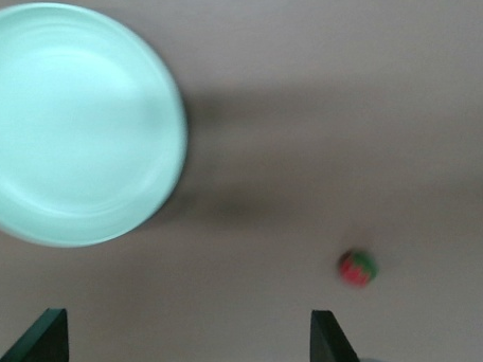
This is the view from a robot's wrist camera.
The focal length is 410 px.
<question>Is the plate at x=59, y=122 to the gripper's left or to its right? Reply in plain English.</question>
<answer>Horizontally, the plate at x=59, y=122 is offset from the gripper to the left.</answer>
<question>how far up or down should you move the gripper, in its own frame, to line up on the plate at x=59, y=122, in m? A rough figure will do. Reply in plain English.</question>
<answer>The TCP, moving up or down in the gripper's own frame to center on the plate at x=59, y=122, needs to go 0.08 meters up.</answer>
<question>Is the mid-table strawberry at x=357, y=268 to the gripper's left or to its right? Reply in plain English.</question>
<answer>Horizontally, the mid-table strawberry at x=357, y=268 is offset from the gripper to the right.</answer>
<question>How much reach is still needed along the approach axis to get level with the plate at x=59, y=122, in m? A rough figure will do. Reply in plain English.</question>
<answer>In the gripper's forward direction, the gap from the tips to the plate at x=59, y=122 measures 0.19 meters.</answer>
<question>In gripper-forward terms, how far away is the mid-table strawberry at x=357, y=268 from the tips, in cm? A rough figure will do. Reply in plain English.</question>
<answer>Moving straight along its axis, the tool tip reaches the level of the mid-table strawberry at x=357, y=268 after 21 centimeters.</answer>
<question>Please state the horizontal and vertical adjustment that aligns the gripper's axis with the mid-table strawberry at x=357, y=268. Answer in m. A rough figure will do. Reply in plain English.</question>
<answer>Aligning the claw with the mid-table strawberry at x=357, y=268 in the gripper's frame takes 0.14 meters to the right and 0.05 meters down.</answer>
